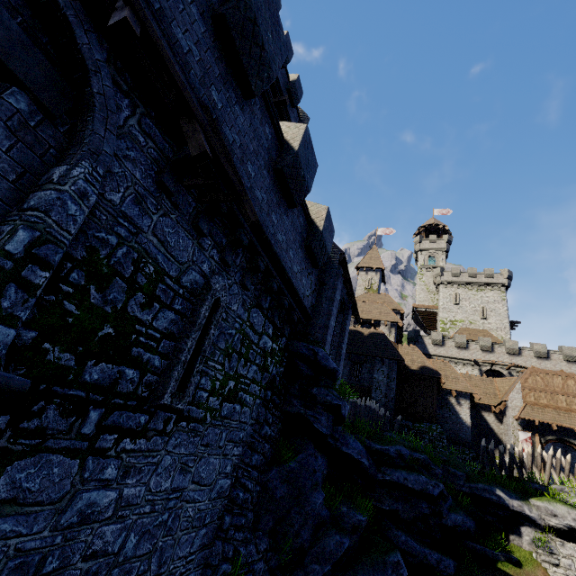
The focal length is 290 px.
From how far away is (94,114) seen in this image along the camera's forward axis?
355 cm

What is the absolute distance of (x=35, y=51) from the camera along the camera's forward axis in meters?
3.28

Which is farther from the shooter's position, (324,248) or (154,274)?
(324,248)

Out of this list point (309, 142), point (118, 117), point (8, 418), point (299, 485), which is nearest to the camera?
point (8, 418)

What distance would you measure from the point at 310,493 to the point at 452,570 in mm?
8487

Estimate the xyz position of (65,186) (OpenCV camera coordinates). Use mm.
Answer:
(-2503, -1138, 3236)

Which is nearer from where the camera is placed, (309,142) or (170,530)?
(170,530)

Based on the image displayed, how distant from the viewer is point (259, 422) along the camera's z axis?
26.7 ft

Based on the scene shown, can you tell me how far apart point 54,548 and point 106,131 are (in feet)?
17.0

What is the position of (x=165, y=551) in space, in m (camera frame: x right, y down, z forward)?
(-2.22, 4.75, 5.20)

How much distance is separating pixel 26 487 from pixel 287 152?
7632mm

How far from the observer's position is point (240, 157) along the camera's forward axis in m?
5.92

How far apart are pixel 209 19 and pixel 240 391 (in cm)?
753

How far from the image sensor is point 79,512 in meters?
3.75

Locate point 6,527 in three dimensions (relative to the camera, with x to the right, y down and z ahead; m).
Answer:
(-2.98, 2.54, 3.05)

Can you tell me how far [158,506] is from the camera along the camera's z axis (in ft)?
16.4

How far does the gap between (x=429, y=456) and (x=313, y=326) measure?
1147 centimetres

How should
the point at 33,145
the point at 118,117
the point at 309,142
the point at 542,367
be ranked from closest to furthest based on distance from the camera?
the point at 33,145, the point at 118,117, the point at 309,142, the point at 542,367

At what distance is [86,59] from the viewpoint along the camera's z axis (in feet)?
11.2

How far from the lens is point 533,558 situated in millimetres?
13750

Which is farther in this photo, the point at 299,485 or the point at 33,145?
the point at 299,485

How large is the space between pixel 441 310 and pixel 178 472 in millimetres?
53001

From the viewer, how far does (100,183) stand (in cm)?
365
